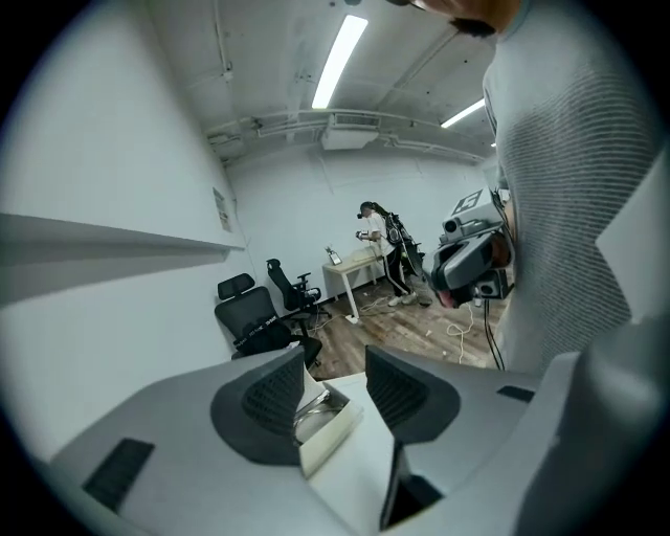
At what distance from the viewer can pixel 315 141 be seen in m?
2.87

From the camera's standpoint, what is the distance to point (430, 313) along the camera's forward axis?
1.84m

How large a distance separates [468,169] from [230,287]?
25.706ft

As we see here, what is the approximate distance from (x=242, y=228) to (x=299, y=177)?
153.3 cm

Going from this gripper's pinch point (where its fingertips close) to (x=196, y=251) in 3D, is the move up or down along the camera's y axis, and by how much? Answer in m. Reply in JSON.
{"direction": "up", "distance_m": 0.219}

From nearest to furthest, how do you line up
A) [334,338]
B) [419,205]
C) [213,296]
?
[213,296] → [334,338] → [419,205]

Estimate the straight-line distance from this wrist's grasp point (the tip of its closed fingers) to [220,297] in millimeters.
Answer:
1588

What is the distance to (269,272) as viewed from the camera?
2.40 meters

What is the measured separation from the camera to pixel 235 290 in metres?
1.44

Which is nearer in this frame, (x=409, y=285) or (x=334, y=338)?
(x=334, y=338)

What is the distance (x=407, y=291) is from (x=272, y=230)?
2.67 meters

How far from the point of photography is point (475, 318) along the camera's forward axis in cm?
140.4

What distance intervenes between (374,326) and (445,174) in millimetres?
5172

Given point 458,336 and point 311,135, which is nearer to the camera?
point 458,336

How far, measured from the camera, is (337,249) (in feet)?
10.65

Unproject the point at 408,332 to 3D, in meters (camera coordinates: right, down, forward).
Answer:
(0.847, 0.731, 1.671)

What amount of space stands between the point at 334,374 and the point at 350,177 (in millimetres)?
3576

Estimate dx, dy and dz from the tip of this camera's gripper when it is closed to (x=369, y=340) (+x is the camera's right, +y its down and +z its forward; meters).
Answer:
(0.389, 0.799, 1.664)

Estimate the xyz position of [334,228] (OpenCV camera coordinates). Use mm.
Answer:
(-27, -843, 3193)

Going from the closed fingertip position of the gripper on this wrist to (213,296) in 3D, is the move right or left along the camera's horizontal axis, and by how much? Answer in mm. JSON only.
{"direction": "left", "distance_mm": 1159}

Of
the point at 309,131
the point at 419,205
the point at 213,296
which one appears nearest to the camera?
the point at 213,296

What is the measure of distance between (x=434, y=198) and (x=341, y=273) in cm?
383.3

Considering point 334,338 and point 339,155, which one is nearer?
point 334,338

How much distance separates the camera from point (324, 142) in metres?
2.68

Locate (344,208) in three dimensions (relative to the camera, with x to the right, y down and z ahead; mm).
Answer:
(194, -1291, 3222)

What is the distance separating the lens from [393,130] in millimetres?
2804

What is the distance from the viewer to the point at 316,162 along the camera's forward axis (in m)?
2.96
